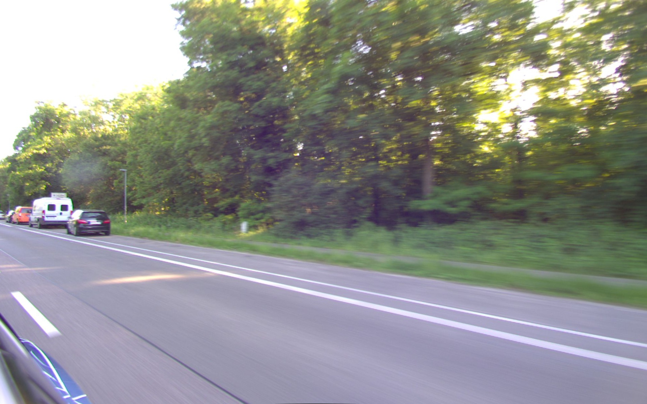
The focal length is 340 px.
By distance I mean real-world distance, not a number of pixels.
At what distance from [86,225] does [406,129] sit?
18454 mm

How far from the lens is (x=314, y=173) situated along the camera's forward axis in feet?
61.8

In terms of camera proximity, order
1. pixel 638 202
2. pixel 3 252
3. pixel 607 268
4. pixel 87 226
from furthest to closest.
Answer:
pixel 87 226, pixel 3 252, pixel 638 202, pixel 607 268

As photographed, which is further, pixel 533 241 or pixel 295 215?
pixel 295 215

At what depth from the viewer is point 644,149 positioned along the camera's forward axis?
9474mm

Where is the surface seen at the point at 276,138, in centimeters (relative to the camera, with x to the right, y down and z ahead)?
(-258, -370, 2067)

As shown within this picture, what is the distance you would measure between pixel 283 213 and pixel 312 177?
103 inches

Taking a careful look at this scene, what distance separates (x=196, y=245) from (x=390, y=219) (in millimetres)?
10019

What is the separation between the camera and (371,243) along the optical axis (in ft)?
43.8

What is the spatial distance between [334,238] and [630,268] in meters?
10.2

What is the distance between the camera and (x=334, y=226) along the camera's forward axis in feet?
54.4

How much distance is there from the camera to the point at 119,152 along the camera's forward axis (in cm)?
3282

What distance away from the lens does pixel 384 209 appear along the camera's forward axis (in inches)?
743

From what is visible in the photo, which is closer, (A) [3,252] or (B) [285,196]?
(A) [3,252]

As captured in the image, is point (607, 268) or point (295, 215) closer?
point (607, 268)

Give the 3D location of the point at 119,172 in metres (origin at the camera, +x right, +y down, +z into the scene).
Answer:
(-19.56, -2.74, 33.05)

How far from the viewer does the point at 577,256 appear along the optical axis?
33.0 feet

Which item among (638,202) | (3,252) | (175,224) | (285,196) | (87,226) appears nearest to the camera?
(638,202)

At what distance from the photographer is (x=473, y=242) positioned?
11.9 m

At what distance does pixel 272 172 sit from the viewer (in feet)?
71.0

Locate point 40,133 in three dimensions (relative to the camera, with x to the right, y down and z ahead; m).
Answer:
(-49.45, -11.60, 59.72)

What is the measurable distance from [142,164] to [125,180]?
305 cm

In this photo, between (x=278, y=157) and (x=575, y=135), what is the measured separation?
13.5 metres
